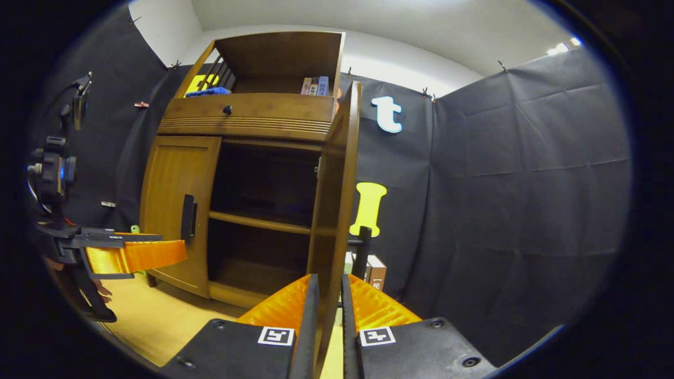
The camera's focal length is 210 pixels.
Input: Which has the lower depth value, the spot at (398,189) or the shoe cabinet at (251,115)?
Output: The shoe cabinet at (251,115).
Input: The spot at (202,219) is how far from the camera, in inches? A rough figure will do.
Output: 17 in.
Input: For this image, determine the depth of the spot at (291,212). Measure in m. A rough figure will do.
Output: 0.76 m.
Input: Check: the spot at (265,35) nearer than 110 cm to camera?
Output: Yes.
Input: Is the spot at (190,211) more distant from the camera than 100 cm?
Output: No.
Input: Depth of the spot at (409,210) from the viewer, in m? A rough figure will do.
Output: 1.03 m.
